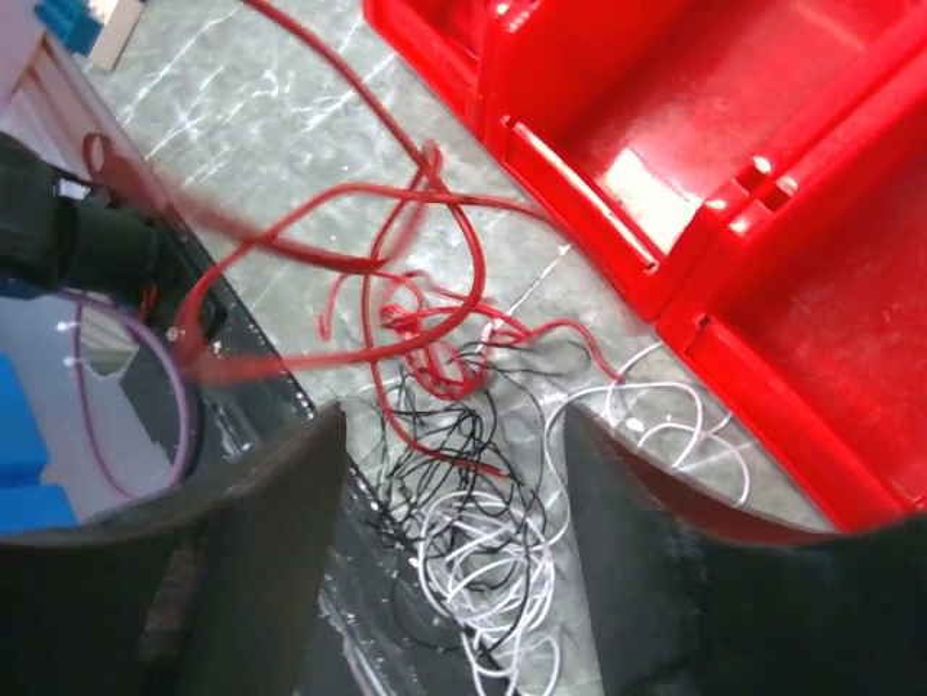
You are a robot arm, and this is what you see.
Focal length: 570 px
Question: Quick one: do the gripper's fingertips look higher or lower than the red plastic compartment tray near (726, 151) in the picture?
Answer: lower

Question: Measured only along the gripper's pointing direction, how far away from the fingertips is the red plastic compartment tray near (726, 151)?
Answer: ~14.8 centimeters

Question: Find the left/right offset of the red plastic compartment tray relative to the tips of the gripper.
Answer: right by 11.6 centimeters

